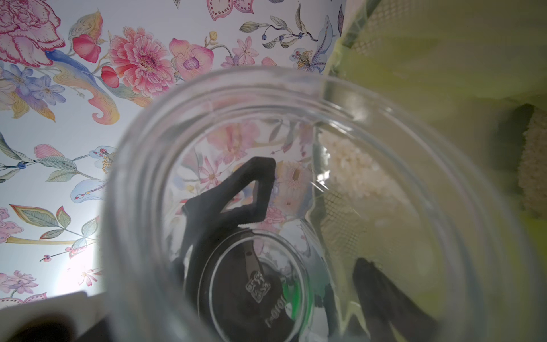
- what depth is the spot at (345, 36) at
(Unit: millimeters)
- 128 mm
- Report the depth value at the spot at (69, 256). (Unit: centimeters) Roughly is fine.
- 52 cm
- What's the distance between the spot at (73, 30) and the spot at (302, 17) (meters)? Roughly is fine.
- 0.51 m
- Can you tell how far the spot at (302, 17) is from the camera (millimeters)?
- 507 mm
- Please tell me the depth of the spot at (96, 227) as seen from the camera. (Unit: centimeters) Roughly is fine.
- 51 cm
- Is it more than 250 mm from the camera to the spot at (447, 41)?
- no
